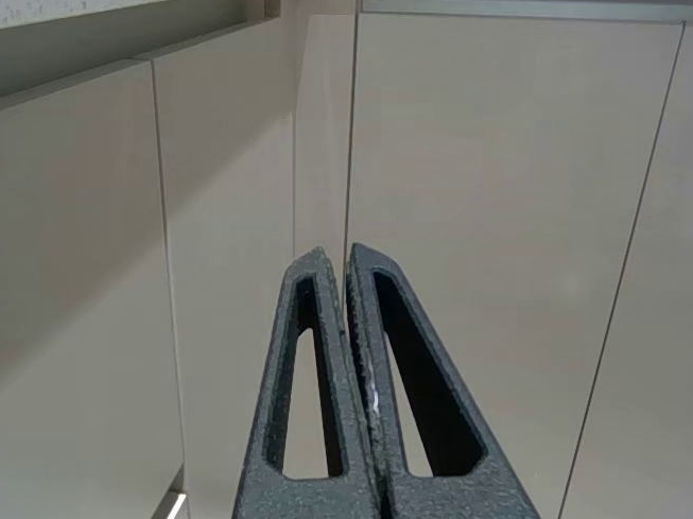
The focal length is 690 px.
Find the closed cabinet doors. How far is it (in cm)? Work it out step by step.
Location: (501, 266)
Endpoints: (348, 214), (620, 278)
Apparent span = √((620 − 348)² + (278 − 214)²) = 279 px
Physical span ≈ 31.7 cm
Depth = focal length × physical span ÷ apparent span = 690 × 31.7 ÷ 279 = 78.4 cm
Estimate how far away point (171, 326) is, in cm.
49.9
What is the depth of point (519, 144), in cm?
73.9
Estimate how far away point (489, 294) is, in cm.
82.5
